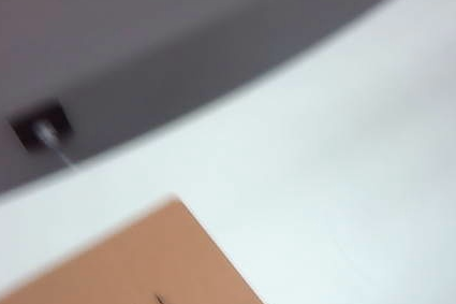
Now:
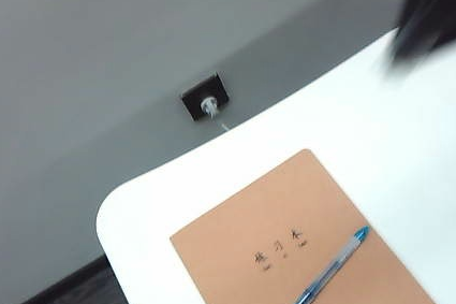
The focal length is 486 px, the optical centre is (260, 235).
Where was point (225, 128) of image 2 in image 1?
[67, 161]
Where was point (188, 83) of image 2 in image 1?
[20, 105]
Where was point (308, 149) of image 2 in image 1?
[177, 196]
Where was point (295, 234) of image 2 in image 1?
[160, 300]
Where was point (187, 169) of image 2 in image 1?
[14, 212]
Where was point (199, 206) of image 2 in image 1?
[29, 262]
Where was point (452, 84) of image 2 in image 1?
[327, 134]
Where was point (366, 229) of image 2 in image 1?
[244, 291]
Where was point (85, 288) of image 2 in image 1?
out of view
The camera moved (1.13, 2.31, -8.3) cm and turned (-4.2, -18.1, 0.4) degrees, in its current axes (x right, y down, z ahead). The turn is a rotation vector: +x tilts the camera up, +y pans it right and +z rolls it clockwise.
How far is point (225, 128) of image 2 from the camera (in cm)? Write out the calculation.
Same point in image 1: (67, 161)
Lens distortion: small
With the camera's turn undone = (67, 161) rotated by (4.2, 18.1, -0.4) degrees = (228, 131)
Disparity in x = 228 − 225 = 3 px, too small to triangulate
Depth ≈ 110.7 cm
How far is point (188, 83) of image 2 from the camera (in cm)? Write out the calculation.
Same point in image 1: (20, 105)
Lens distortion: small
With the camera's turn undone = (20, 105) rotated by (4.2, 18.1, -0.4) degrees = (186, 81)
Disparity in x = 186 − 188 = -2 px, too small to triangulate
Depth ≈ 95.1 cm
